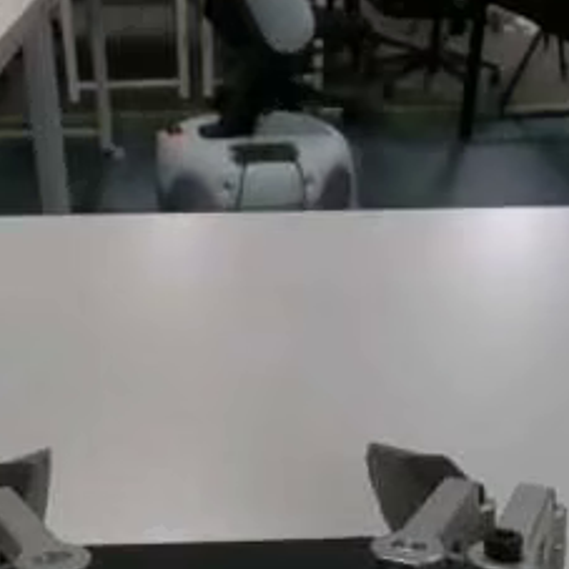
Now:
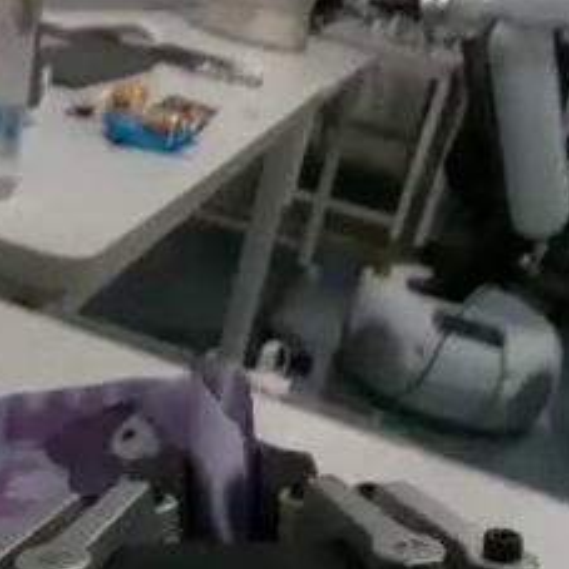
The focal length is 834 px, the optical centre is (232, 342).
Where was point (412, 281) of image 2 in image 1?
[203, 129]
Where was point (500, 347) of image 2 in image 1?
[294, 159]
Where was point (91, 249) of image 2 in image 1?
out of view
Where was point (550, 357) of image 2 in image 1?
[341, 153]
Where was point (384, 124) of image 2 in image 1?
out of view
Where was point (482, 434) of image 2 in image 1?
hidden
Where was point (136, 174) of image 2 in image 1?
out of view
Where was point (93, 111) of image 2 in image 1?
out of view
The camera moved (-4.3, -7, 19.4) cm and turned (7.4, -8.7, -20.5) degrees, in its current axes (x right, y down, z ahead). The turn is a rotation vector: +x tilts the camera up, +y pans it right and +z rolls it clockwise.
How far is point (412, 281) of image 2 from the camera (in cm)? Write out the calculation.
Match in image 1: (203, 129)
Lens distortion: small
Without the rotation = (203, 129) rotated by (-7.4, 8.7, 20.5) degrees = (384, 262)
Parallax in x = 384 - 412 = -28 px
Pixels from centre = 384 - 232 = 152 px
Depth = (focal length * move right - pixels from centre * move ahead) / parallax = (834 * (-4.3) - 152 * 19.4) / (-28) = (-3586.2 - 2948.8) / (-28) = -6535 / (-28) = 233.4 cm
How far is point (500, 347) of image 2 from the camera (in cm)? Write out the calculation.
Match in image 1: (294, 159)
Lens distortion: small
Without the rotation = (294, 159) rotated by (-7.4, 8.7, 20.5) degrees = (461, 320)
Parallax in x = 461 - 500 = -39 px
Pixels from centre = 461 - 232 = 229 px
Depth = (focal length * move right - pixels from centre * move ahead) / parallax = (834 * (-4.3) - 229 * 19.4) / (-39) = (-3586.2 - 4442.6) / (-39) = -8028.8 / (-39) = 205.9 cm
